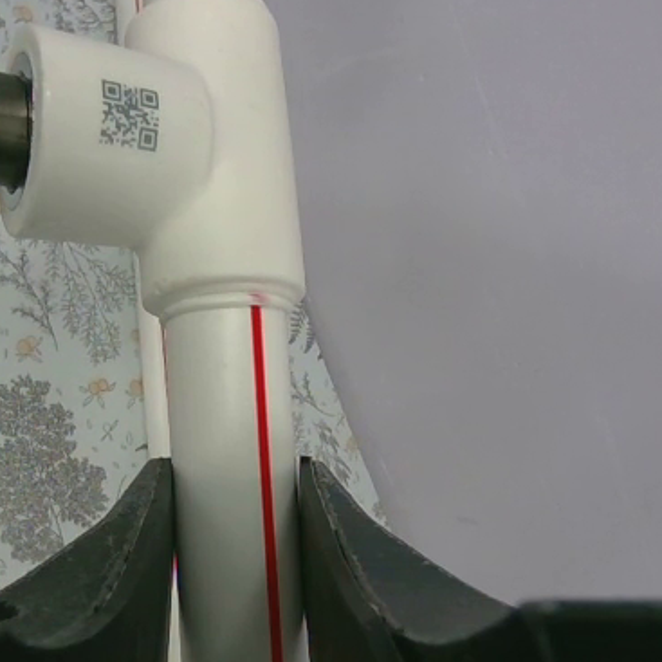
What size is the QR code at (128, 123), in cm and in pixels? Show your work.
Real size ≈ 1.1 cm
Edge pixels: (128, 146), (130, 86)
Apparent size = √((130 - 128)² + (146 - 86)²) = 60 px
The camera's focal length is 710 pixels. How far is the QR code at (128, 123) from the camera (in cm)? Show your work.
Depth = focal length · real size / apparent size = 710 · 1.1 / 60 = 13.0 cm
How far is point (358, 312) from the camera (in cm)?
65.0
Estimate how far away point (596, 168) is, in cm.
46.3
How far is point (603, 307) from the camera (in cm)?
49.4
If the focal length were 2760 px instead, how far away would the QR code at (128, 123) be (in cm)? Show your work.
Depth = focal length · real size / apparent size = 2760 · 1.1 / 60 = 50.6 cm
